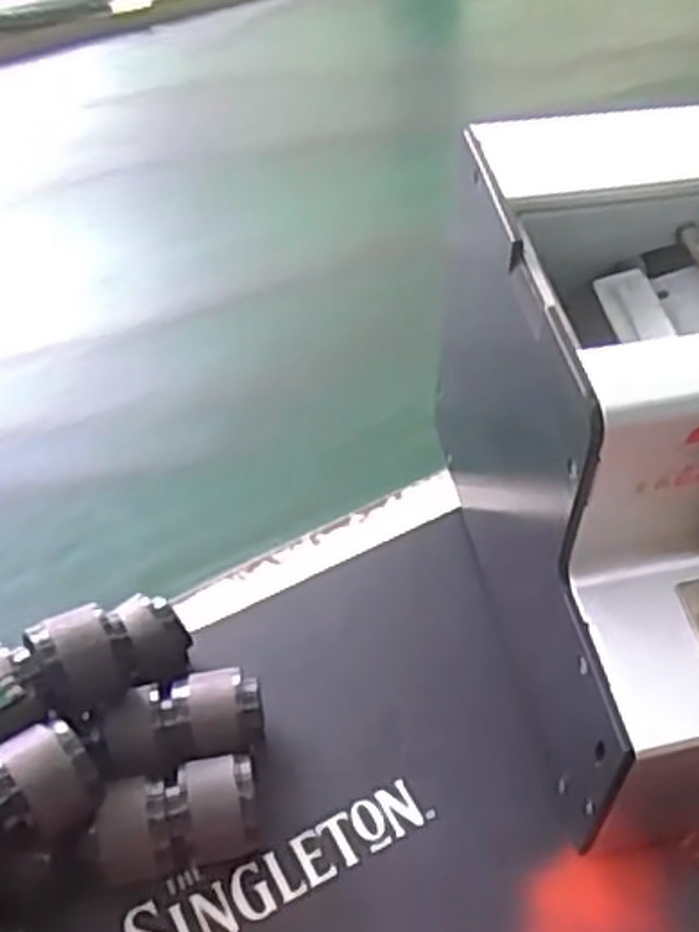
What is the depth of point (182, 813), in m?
0.29
